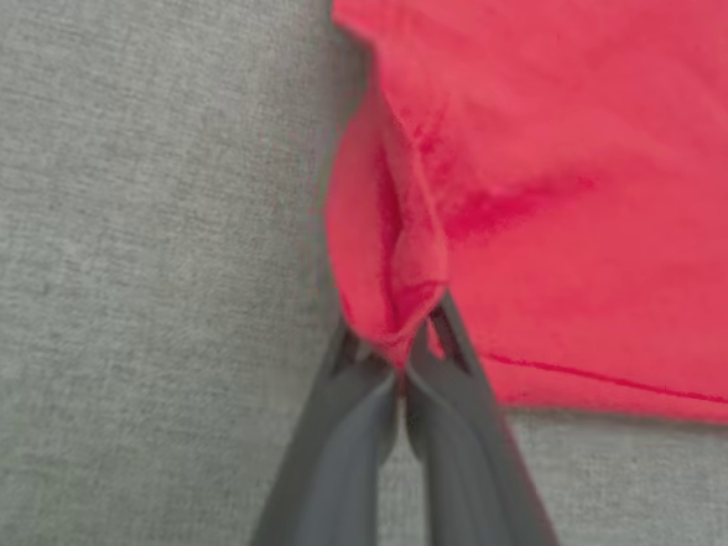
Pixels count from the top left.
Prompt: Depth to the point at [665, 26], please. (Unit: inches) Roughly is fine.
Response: 9in.

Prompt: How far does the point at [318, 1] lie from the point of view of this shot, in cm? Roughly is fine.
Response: 17cm.

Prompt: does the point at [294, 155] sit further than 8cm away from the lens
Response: Yep.

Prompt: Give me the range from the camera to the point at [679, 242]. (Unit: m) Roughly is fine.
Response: 0.18m.

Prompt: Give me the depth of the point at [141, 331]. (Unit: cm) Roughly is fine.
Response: 13cm.

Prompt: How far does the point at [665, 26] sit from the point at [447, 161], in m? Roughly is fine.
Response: 0.13m.

